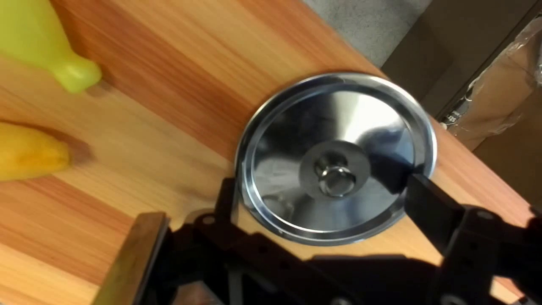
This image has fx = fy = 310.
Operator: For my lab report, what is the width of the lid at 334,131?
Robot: Probably around 0.102 m.
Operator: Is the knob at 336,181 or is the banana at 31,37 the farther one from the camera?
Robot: The knob is farther.
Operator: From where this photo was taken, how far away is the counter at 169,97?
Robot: 0.145 m.
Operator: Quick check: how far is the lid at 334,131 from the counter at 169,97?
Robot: Best guess: 0.080 m.
